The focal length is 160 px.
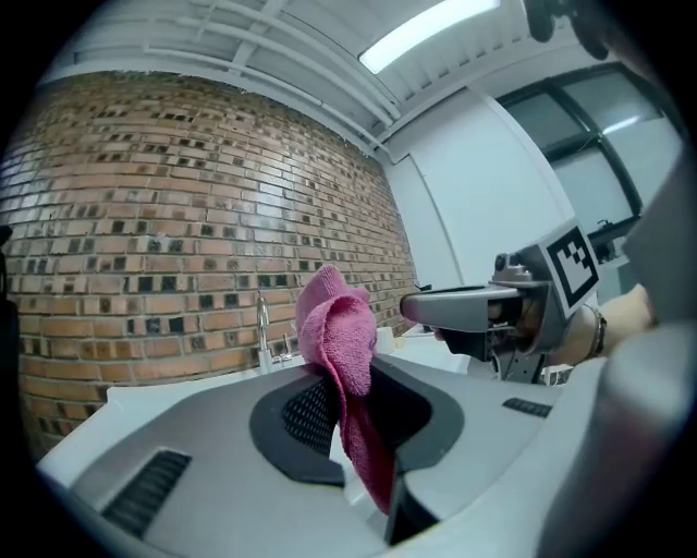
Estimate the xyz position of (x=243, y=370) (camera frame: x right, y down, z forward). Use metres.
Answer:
(-0.341, 0.297, 0.427)

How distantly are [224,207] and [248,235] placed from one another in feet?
0.480

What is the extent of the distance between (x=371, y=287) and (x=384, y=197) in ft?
3.455

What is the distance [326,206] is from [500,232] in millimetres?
1376

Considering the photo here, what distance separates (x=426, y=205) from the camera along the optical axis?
1.491m

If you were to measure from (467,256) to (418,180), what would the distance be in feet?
3.118

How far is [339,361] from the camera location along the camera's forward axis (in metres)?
0.076

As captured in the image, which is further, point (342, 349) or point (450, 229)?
point (450, 229)

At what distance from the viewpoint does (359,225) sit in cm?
109.1

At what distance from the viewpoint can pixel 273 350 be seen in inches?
20.30

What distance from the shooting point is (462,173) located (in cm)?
122.4

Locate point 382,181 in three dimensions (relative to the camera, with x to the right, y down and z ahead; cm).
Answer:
(35.6, -106.4, 166.6)

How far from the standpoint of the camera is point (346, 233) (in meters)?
0.965

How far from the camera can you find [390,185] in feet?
5.821

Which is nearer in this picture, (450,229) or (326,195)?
(326,195)

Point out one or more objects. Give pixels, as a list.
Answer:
- cloth [338, 338]
- faucet [264, 326]

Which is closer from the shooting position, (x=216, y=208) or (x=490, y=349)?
(x=490, y=349)

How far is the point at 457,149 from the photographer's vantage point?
3.981 feet
